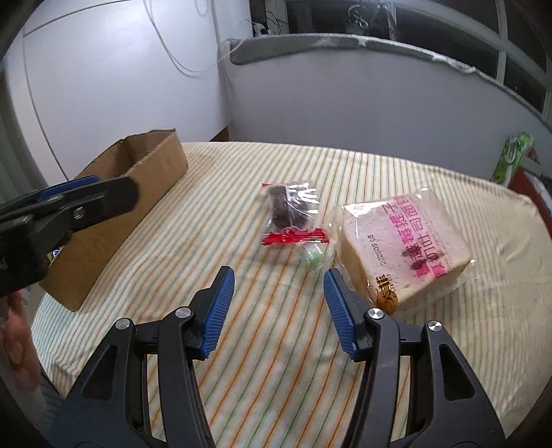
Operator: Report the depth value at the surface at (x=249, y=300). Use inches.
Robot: 6 inches
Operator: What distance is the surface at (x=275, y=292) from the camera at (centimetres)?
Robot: 15 centimetres
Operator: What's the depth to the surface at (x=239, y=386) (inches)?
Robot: 4 inches
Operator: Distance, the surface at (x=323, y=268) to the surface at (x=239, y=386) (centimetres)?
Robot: 11 centimetres
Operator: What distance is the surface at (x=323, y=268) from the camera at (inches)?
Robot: 6 inches
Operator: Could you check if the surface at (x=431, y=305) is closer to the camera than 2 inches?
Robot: no
